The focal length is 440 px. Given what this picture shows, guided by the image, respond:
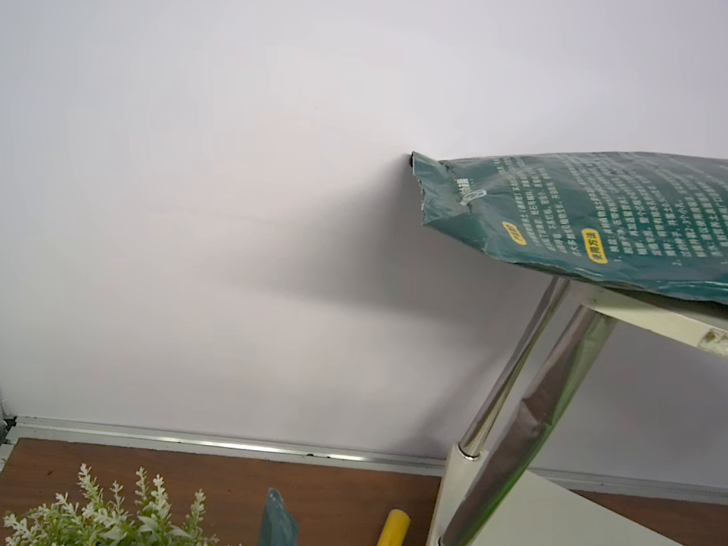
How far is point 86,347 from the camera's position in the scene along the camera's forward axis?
17.81 inches

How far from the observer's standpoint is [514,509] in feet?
1.712

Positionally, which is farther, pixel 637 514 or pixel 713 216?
pixel 637 514

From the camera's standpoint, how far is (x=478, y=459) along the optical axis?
0.567m

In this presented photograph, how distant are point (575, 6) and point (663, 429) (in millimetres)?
517

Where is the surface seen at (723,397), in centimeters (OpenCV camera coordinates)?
(43.3, 15.1, 67.1)

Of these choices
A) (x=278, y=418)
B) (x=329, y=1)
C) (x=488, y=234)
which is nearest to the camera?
(x=488, y=234)

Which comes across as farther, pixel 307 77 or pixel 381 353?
pixel 381 353

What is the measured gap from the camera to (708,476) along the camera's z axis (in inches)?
29.26

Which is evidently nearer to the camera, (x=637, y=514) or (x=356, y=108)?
(x=356, y=108)

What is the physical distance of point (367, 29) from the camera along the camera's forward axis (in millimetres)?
392

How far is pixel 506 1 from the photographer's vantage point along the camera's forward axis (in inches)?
16.19

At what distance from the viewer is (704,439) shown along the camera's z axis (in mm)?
704

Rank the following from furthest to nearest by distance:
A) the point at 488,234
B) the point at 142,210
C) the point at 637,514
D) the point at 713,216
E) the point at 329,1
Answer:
the point at 637,514 → the point at 142,210 → the point at 329,1 → the point at 713,216 → the point at 488,234

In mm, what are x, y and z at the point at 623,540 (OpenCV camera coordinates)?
(269, 272, 536)

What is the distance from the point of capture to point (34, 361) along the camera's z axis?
444mm

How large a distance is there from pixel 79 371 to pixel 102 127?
0.893 ft

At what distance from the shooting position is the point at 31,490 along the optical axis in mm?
397

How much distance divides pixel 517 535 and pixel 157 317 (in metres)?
0.439

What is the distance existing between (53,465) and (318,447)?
1.079 ft

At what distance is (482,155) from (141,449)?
481 millimetres

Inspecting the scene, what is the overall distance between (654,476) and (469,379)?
1.130ft

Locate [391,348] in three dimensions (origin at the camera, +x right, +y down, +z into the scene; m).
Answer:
(0.026, 0.086, 0.542)
